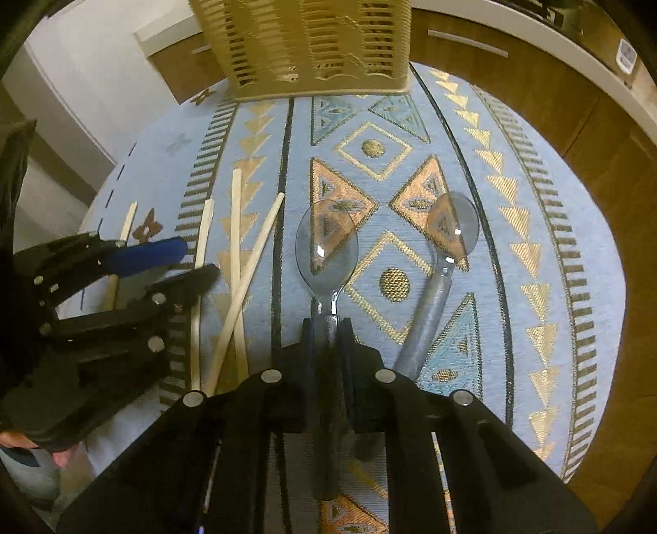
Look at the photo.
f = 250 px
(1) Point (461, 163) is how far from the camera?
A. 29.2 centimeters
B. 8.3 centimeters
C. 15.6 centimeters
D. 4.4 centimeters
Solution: C. 15.6 centimeters
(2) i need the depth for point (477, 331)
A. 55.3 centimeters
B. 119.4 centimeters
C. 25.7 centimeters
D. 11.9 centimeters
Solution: D. 11.9 centimeters
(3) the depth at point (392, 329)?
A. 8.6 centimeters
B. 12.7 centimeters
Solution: B. 12.7 centimeters
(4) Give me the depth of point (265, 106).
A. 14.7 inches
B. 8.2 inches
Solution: B. 8.2 inches
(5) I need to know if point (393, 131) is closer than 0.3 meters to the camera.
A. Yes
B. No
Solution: A. Yes
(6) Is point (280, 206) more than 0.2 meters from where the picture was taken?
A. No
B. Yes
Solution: A. No
